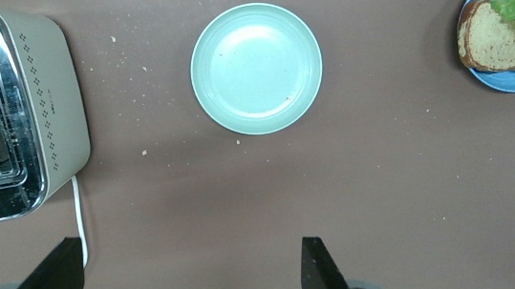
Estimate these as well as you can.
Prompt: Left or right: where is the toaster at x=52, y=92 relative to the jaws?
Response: Left, judging by the image.

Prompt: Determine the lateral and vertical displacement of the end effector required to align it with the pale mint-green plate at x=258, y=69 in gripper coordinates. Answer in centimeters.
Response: Move 7.4 centimeters right and 8.2 centimeters up.

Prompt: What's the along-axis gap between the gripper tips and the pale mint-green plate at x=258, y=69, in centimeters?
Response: 41.9 centimeters.

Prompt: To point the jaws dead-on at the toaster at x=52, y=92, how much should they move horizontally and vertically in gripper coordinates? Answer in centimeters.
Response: It's 19.9 centimeters left and 5.2 centimeters up in the gripper's frame.

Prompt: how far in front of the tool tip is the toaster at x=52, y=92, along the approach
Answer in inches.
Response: Around 12.1 inches forward.

